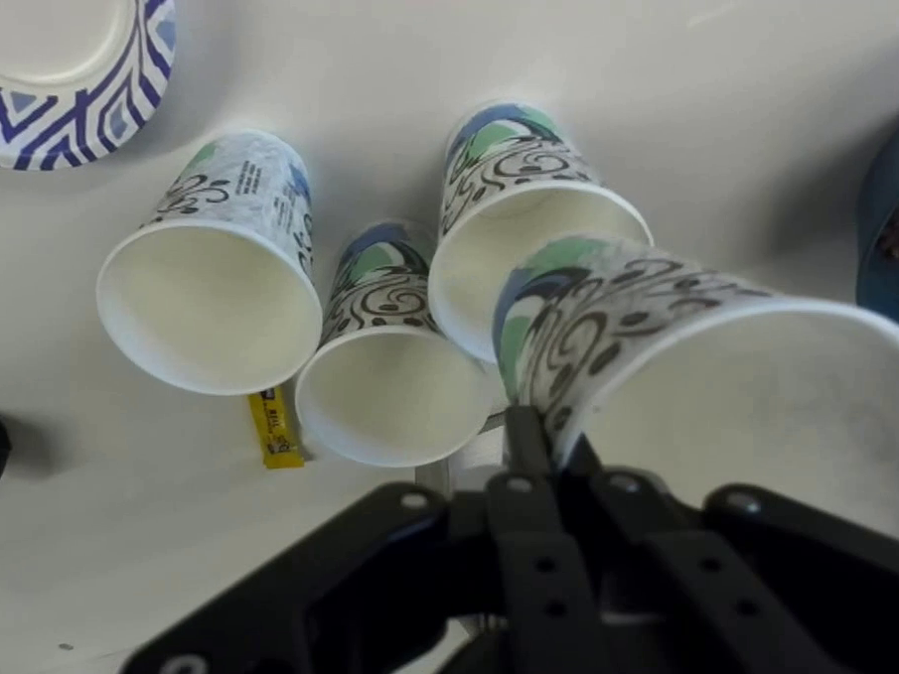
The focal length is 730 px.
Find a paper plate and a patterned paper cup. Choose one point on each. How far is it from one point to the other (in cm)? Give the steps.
Paper plate: pixel (30, 117), depth ~ 33.5 cm
Patterned paper cup: pixel (207, 296), depth ~ 31.1 cm
Gap in the image plane ~ 12.2 cm
Depth gap = 33.5 - 31.1 = 2.4 cm
Straight-line distance = sqrt(gap in the image plane**2 + depth gap**2) = sqrt(12.2**2 + 2.4**2) = 12.4 cm
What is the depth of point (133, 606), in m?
0.66
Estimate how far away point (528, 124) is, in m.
0.33
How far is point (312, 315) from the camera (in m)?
0.30
